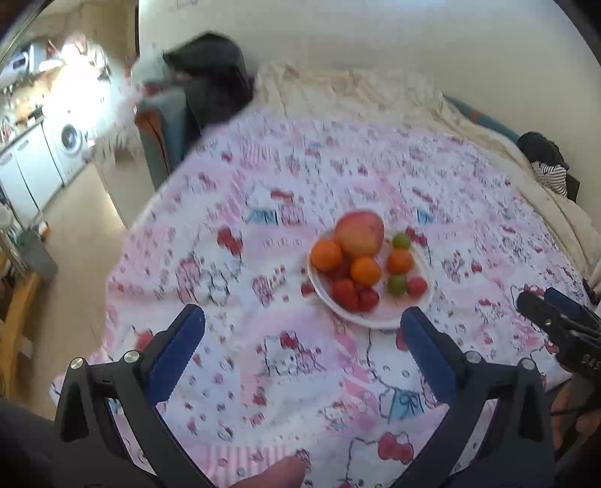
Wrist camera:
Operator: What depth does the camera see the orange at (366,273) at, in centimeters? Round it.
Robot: 29 cm
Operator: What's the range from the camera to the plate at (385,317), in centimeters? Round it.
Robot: 29 cm
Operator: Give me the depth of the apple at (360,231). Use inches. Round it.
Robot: 12 in
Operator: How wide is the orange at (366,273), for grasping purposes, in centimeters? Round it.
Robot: 4 cm
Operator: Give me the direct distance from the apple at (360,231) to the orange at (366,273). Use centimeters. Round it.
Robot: 6 cm
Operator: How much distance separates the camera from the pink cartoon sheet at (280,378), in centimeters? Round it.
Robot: 22 cm
